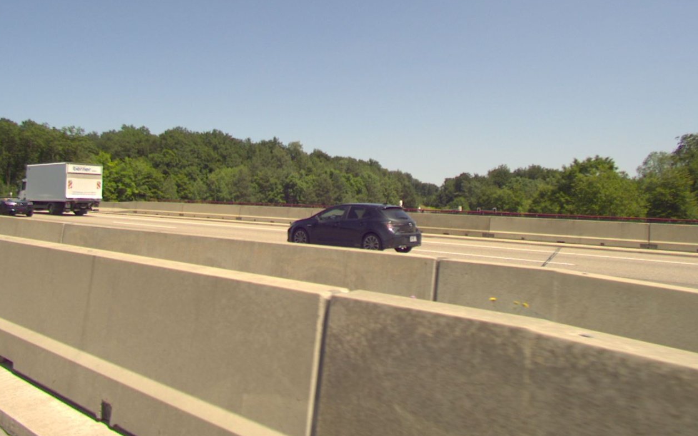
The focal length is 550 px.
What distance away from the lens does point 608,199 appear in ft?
174

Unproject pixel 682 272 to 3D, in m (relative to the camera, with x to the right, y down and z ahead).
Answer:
(8.51, 1.32, 15.09)

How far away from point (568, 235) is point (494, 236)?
9884 mm

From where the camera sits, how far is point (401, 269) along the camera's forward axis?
13168 mm

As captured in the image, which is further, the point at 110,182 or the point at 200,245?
the point at 110,182

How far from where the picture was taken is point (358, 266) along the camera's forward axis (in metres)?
13.3

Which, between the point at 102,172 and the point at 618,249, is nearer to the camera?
the point at 618,249

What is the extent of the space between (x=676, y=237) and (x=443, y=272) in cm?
1221

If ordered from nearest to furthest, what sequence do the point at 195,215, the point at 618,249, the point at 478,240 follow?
the point at 478,240 < the point at 618,249 < the point at 195,215

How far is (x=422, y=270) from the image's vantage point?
13173 millimetres

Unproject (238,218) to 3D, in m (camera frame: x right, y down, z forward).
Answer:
(-6.99, 0.03, 34.41)

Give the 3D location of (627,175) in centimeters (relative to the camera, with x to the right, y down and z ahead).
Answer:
(2549, -389, 5298)

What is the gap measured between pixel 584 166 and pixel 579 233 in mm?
43929

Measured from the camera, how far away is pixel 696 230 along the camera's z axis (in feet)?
66.3

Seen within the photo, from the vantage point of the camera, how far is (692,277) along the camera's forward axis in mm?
13938

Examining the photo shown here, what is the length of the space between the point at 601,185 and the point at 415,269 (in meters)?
46.8

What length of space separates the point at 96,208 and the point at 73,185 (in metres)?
2.46

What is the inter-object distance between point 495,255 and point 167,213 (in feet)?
98.5

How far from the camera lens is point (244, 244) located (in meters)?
18.5

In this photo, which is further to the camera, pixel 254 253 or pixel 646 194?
pixel 646 194

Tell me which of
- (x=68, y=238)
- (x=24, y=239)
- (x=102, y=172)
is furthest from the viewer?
(x=102, y=172)

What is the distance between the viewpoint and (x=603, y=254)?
66.9ft

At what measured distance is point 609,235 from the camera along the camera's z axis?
21804 mm
